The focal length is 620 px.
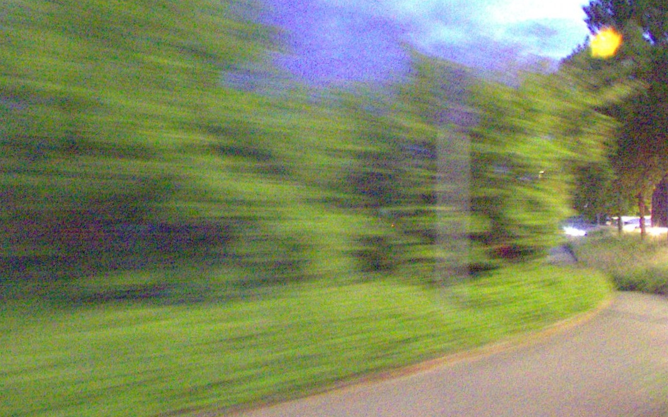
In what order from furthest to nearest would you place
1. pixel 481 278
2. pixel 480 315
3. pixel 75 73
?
pixel 481 278, pixel 480 315, pixel 75 73

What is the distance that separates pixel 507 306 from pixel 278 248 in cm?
318

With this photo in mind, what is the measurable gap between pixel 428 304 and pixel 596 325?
3174 millimetres

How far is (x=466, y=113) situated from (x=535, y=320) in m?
2.60

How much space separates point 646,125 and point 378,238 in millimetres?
14853

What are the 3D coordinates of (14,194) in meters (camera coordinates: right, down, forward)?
(-2.73, -0.12, 5.16)

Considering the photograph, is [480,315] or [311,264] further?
[480,315]

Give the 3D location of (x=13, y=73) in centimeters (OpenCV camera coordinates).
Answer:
(-219, -89, 415)

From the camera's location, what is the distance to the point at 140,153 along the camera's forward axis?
468cm

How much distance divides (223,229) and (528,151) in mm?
4304

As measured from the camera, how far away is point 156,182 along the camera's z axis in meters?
4.83

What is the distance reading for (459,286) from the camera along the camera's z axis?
8.08 meters

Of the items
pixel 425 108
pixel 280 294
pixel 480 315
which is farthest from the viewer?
pixel 425 108

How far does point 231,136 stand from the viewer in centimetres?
557

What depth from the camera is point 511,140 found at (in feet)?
25.9

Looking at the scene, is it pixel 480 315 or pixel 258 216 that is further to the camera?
pixel 480 315

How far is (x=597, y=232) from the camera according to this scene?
7067 centimetres

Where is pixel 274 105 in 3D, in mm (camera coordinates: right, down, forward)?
(-544, -894, 5607)

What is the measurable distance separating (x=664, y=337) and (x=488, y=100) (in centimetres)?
356

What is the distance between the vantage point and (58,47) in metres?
4.08

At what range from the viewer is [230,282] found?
526 centimetres

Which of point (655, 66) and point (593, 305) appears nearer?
point (593, 305)

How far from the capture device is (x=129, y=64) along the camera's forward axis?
450cm
